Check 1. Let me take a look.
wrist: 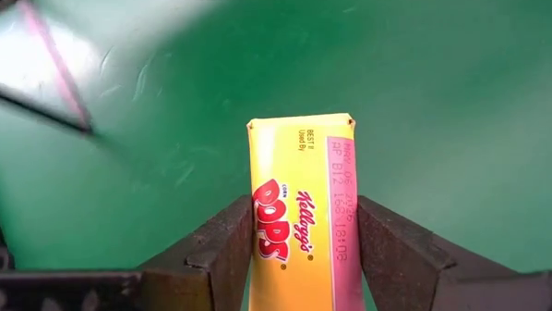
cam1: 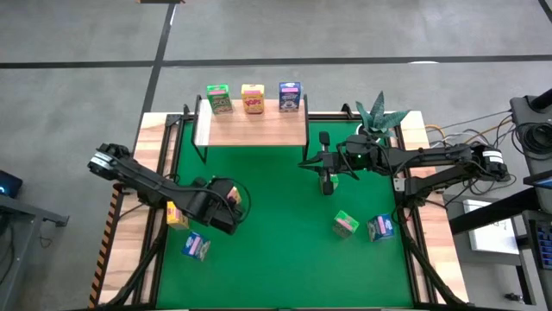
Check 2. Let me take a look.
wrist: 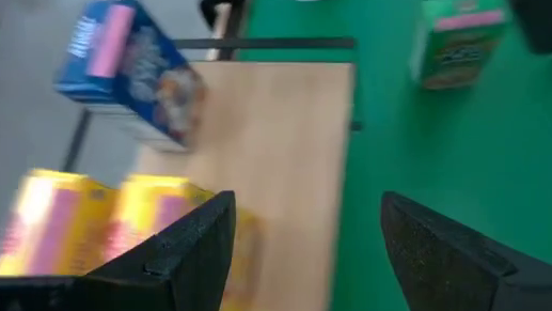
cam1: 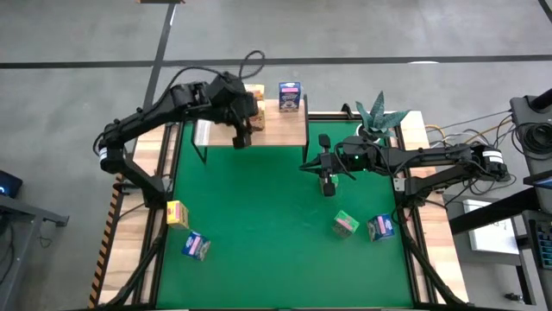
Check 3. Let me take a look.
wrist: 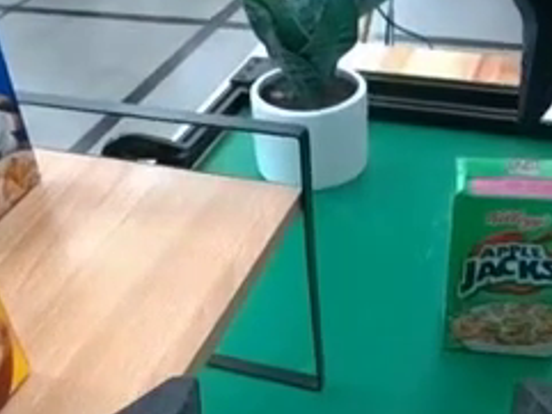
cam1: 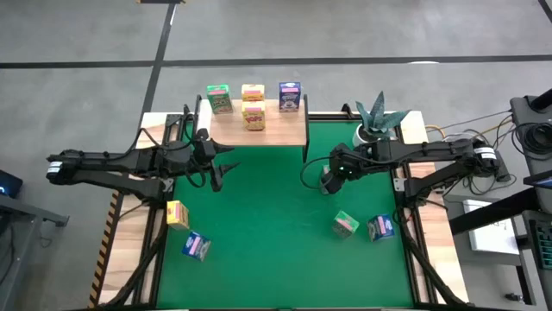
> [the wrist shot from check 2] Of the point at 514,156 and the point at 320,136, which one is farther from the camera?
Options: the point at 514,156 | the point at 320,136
the point at 514,156
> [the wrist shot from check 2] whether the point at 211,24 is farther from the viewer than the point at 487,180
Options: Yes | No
Yes
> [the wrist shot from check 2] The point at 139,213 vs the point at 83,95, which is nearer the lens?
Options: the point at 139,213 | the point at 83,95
the point at 139,213
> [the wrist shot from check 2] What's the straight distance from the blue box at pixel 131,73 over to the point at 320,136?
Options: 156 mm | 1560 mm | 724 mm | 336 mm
156 mm
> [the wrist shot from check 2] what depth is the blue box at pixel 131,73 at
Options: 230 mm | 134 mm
230 mm
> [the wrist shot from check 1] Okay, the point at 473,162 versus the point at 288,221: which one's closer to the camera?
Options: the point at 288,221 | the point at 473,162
the point at 288,221
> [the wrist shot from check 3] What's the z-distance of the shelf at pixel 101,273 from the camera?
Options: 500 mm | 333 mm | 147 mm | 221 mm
333 mm
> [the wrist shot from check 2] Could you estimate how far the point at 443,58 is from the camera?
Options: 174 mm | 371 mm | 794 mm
371 mm
